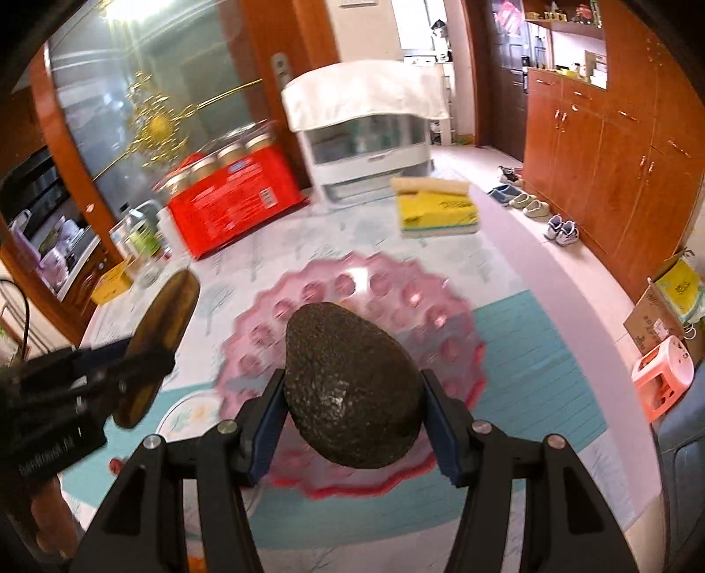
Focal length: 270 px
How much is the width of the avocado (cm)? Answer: The avocado: about 5.2 cm.
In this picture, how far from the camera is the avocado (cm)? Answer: Around 8.5 cm.
